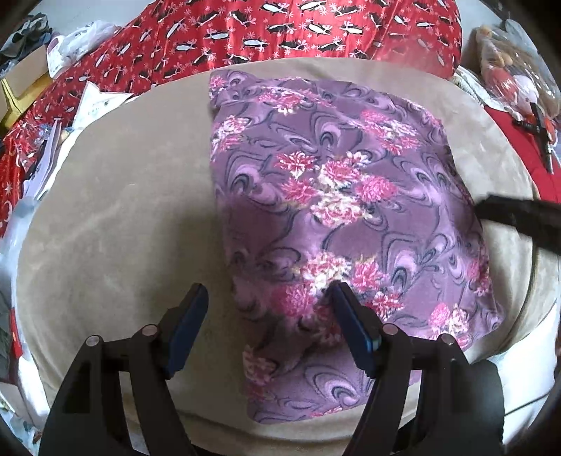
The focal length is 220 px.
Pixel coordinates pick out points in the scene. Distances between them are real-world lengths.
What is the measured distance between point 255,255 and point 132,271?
103 mm

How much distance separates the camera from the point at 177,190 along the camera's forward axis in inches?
6.98

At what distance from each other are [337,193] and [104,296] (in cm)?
19.3

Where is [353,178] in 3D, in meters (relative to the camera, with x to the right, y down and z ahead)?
(0.058, -0.037, 0.145)

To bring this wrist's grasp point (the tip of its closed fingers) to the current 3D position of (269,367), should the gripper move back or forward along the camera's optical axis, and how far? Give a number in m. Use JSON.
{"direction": "back", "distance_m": 0.032}

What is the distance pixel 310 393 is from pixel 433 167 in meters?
0.197

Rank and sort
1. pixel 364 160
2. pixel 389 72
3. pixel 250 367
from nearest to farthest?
pixel 250 367, pixel 364 160, pixel 389 72

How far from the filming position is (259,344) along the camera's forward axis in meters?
0.104

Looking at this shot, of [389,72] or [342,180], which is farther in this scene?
[389,72]

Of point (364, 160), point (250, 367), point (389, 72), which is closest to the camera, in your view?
point (250, 367)

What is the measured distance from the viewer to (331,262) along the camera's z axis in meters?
0.120

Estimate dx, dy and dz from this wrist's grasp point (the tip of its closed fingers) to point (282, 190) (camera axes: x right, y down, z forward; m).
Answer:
(0.006, -0.060, 0.009)

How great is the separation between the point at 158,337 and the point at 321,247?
0.317 ft

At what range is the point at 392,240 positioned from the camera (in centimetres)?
12.1

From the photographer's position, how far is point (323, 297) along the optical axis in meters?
0.112

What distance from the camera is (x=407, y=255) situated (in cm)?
11.6

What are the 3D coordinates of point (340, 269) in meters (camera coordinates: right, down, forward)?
(0.039, 0.023, 0.118)

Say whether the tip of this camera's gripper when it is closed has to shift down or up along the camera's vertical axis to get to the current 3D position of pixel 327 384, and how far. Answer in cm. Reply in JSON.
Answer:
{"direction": "down", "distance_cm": 4.9}

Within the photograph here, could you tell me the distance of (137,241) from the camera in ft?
0.503

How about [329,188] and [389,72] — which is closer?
[329,188]

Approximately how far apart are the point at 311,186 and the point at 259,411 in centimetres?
14.5

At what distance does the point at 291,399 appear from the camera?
0.090m

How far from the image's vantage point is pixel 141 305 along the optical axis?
0.419 ft

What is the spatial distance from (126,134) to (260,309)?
0.302 meters

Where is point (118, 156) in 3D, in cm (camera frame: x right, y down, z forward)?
(-19.7, -9.3, 21.0)

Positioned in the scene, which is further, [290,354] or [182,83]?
[182,83]

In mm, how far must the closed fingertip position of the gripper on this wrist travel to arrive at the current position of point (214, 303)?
41
